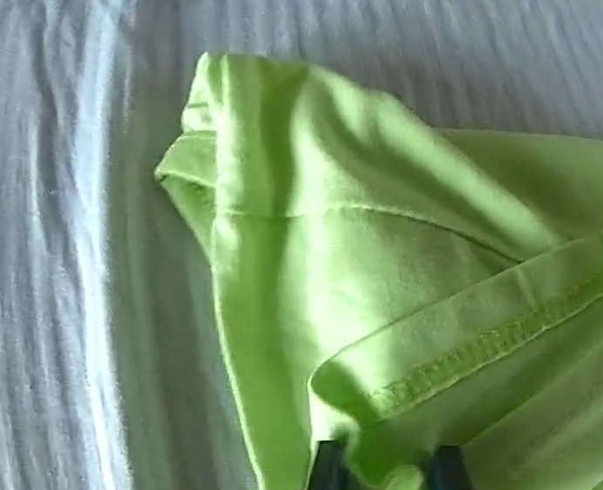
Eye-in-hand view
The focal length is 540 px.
Q: What's the 3D distance the point at (161, 97) to the lime-green shirt near (470, 345)? [mm] Digits only.
A: 119
Q: What's the depth to the lime-green shirt near (470, 345)? [mm] Digits only.
A: 114
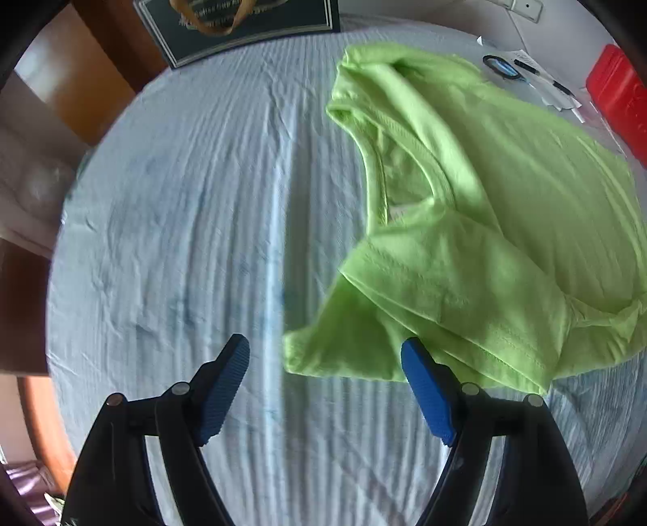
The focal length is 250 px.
Q: What's the 3D distance the pale blue striped cloth near (201, 226) to the lime green T-shirt near (477, 211)? [mm] Digits only.
A: 202
Q: What's the depth to the point at (405, 153)? [mm] Digits only.
A: 165
